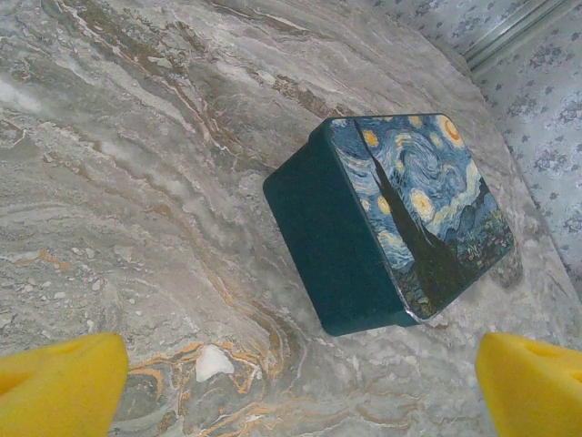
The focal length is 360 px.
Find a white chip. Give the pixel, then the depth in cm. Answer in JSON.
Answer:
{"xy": [215, 362], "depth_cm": 19.3}

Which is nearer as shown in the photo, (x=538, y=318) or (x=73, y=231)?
(x=73, y=231)

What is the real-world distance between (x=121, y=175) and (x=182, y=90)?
0.276ft

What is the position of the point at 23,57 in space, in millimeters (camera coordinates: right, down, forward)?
(-151, -90, 196)

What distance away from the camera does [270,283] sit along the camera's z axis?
0.763 feet

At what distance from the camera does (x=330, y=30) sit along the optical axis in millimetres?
410

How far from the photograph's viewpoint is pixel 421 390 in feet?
0.898

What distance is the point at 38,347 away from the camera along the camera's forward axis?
153mm

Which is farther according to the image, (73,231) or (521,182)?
(521,182)

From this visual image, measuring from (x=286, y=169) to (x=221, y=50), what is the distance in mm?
132

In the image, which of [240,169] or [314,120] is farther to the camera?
[314,120]

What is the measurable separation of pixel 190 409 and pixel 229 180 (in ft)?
0.458

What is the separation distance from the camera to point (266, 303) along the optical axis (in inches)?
8.88

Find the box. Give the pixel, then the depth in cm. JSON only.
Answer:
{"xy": [400, 218], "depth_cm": 21.3}

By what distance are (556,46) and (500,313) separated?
1.678 ft

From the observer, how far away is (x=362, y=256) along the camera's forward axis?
20.1 centimetres

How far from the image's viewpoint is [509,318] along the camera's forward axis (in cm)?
39.2

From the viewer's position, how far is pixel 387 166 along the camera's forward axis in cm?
22.6

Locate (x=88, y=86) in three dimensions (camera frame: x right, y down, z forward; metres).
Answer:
(-0.124, -0.080, 0.212)
